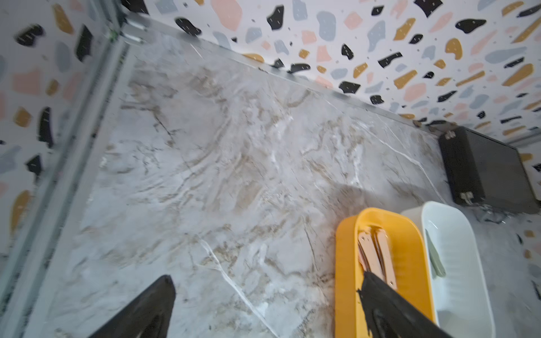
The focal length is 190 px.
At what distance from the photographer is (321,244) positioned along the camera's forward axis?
0.348 meters

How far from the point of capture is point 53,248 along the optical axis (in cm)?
23.0

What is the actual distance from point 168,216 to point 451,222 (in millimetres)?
585

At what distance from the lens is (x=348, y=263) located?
0.311 m

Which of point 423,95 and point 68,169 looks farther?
point 423,95

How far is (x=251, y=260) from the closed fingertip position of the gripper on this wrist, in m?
0.217

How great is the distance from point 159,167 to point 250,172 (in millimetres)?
142

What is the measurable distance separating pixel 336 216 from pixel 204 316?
272mm

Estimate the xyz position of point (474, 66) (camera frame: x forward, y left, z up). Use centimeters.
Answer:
(42.8, -46.7, 23.3)

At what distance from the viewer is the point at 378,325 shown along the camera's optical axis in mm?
81

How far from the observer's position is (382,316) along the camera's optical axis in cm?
7.6

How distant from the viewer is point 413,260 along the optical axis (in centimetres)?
34.3

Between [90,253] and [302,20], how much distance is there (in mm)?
480

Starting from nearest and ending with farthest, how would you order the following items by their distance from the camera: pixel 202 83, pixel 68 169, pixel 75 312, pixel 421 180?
pixel 75 312 → pixel 68 169 → pixel 202 83 → pixel 421 180

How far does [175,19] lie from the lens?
36.7cm

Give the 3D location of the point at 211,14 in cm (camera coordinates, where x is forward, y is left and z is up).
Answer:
(35.6, 10.5, 28.5)

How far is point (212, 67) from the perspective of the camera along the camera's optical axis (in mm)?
371

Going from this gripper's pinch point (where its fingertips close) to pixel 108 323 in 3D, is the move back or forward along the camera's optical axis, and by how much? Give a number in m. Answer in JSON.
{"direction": "back", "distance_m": 0.029}

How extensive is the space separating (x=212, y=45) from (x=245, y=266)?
1.340ft

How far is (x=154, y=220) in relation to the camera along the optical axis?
0.268 metres

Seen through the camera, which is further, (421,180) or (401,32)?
(421,180)

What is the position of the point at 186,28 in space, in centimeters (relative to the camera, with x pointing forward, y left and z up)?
(38.1, 16.3, 27.8)

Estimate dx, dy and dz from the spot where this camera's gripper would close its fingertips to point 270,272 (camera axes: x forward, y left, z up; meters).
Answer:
(0.208, -0.004, -0.094)

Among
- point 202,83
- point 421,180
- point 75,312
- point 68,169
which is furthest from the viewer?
point 421,180

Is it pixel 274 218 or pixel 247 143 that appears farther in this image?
pixel 247 143

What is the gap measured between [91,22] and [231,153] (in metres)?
0.318

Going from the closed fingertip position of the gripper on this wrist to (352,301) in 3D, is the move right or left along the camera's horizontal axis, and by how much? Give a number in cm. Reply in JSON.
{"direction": "right", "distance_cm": 12.9}
